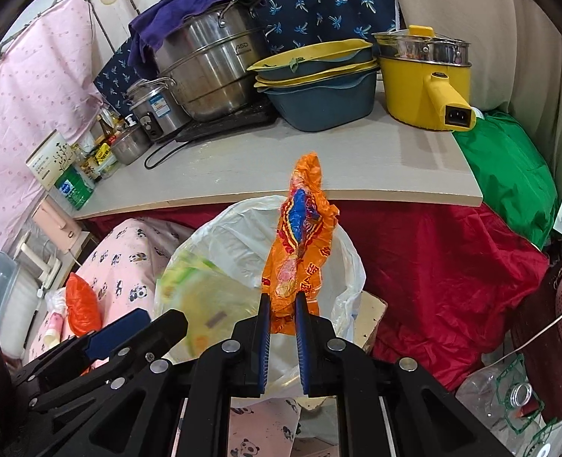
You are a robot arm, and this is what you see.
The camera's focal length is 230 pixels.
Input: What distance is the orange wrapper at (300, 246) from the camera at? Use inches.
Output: 4.9 inches.
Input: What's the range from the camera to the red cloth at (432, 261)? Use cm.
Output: 42.0 centimetres.
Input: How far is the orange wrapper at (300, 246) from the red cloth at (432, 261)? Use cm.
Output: 43.5 centimetres.
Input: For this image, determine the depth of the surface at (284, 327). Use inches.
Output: 4.6 inches.
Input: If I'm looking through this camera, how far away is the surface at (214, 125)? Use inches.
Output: 19.2 inches.
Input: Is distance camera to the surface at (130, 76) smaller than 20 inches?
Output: No.
